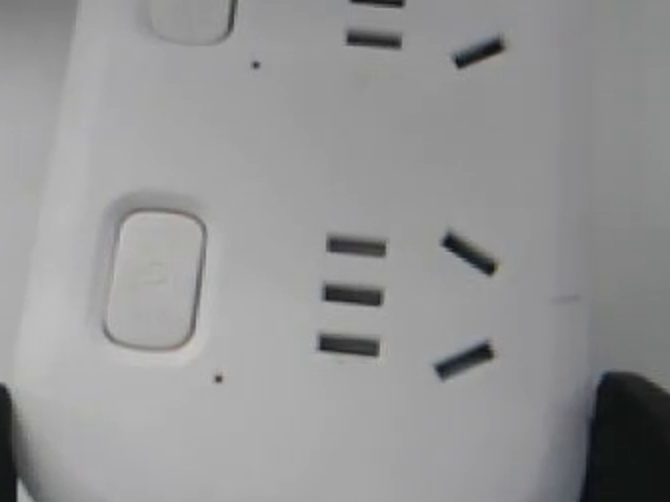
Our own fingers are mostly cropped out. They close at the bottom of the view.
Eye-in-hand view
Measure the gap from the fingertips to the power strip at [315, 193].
0.037m
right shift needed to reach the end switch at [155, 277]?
no
